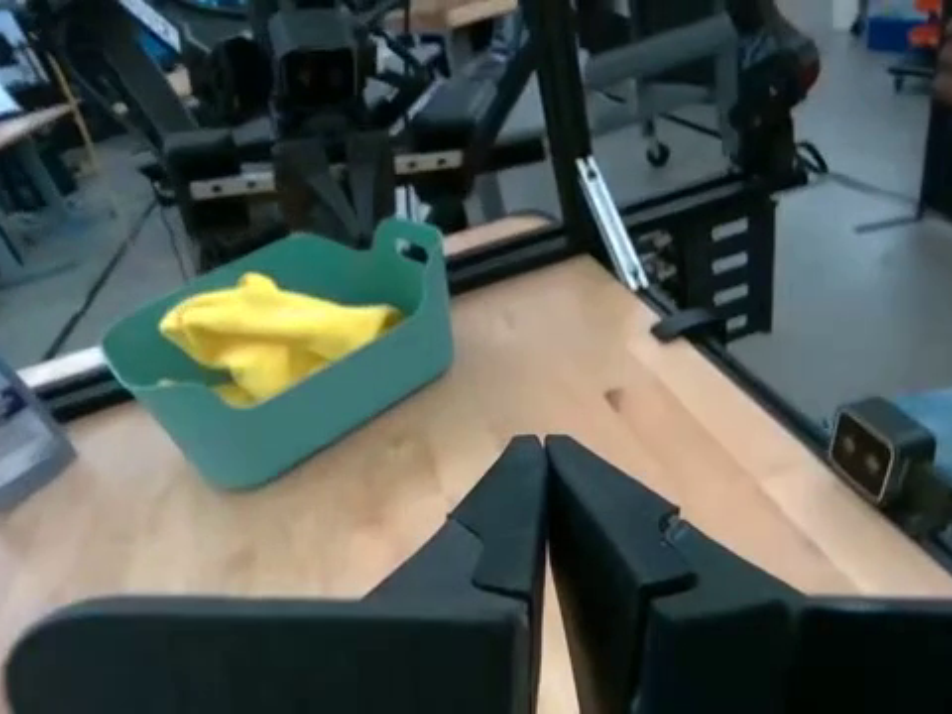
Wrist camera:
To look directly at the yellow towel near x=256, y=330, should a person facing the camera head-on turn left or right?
Right
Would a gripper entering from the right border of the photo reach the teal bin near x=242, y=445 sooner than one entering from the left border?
No
